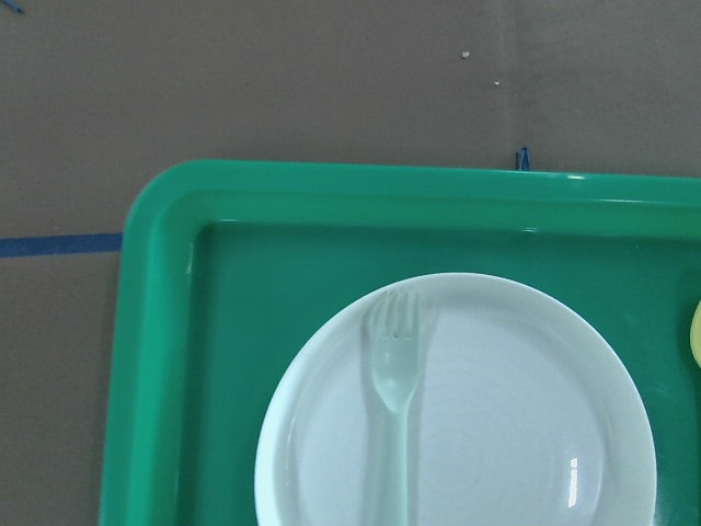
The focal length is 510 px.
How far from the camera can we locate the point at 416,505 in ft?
0.793

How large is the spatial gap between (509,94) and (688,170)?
0.106 meters

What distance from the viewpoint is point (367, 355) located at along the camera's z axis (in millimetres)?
245

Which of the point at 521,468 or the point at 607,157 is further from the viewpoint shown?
the point at 607,157

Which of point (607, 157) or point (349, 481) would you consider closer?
point (349, 481)

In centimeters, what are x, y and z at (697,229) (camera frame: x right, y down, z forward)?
(17.7, -1.8, 25.8)

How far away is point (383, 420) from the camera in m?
0.244

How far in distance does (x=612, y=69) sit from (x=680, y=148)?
0.057 m

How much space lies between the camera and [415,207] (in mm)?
247

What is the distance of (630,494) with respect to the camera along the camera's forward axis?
236mm

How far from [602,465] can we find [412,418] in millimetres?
94

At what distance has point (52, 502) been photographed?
253 mm

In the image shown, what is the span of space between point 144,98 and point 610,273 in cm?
26.5

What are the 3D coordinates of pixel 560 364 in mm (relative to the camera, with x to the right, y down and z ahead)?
(103, 49, 249)

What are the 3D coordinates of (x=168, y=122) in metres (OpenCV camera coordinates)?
(-0.097, -0.076, 0.270)

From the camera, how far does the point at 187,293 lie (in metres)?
0.256

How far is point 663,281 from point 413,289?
138 millimetres

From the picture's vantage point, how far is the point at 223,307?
0.260 m

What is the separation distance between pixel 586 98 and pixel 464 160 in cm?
7.7

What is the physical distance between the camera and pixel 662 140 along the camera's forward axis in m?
0.278

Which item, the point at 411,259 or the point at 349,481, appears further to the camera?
the point at 411,259
